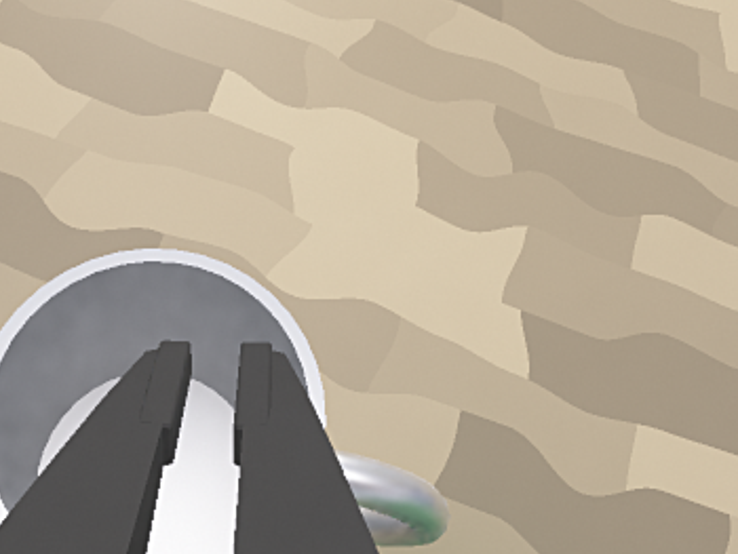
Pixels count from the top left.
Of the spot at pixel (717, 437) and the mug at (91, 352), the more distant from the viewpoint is the spot at pixel (717, 437).
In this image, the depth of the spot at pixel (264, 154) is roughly 10.7 in.
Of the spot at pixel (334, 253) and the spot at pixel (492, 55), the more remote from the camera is the spot at pixel (492, 55).
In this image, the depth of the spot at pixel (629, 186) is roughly 12.1 in.
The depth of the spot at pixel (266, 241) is 10.1 in.
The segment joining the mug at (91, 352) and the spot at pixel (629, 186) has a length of 8.5 in.
